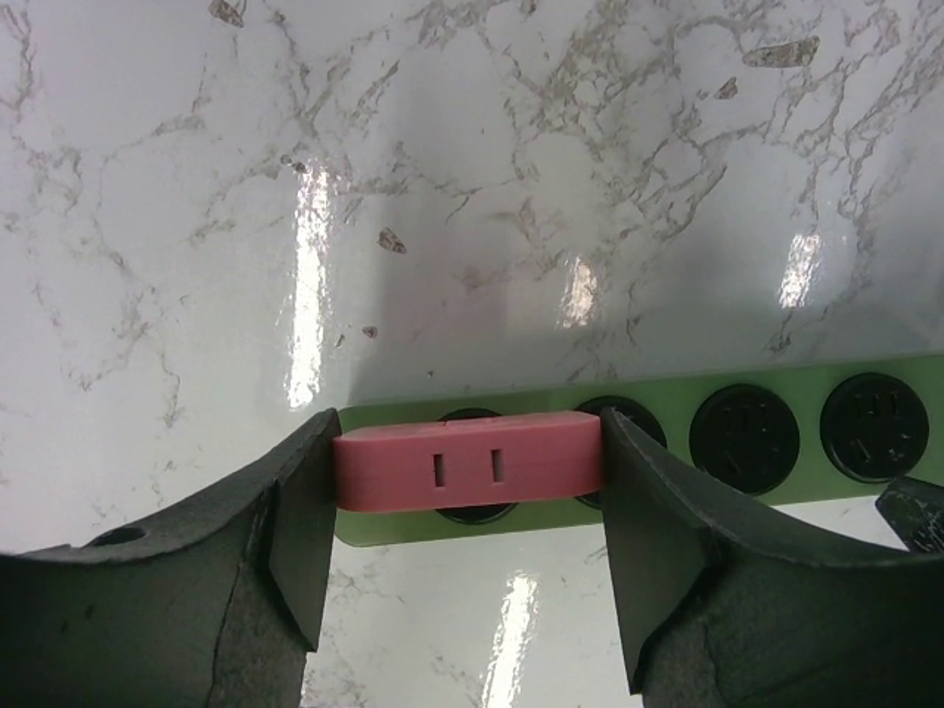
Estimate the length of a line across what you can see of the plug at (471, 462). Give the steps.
True size ≈ 6.0 cm
Edge pixels: (336, 474), (600, 452)
Apparent size = sqrt((600 - 336)^2 + (474 - 452)^2) = 265 px
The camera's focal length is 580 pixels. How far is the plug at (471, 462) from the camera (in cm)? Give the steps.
Distance from the camera = focal length * true size / apparent size = 580 * 6.0 / 265 = 13.1 cm
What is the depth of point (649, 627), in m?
0.102
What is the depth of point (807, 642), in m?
0.057
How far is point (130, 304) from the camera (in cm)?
20.2
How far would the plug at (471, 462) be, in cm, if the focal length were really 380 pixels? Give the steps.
Distance from the camera = focal length * true size / apparent size = 380 * 6.0 / 265 = 8.6 cm
